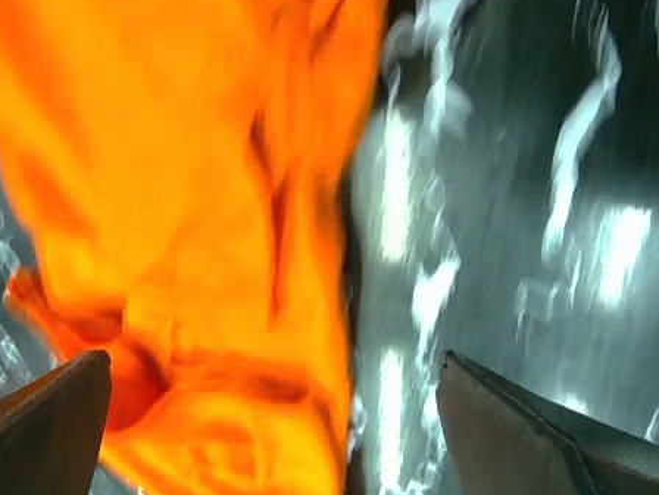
How far forward must the end effector still travel before its fingertips draw even with the orange cloth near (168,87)? (in m)
roughly 0.105 metres
In this wrist-cam shot, is the orange cloth right of the fingers? (Y/N)
N
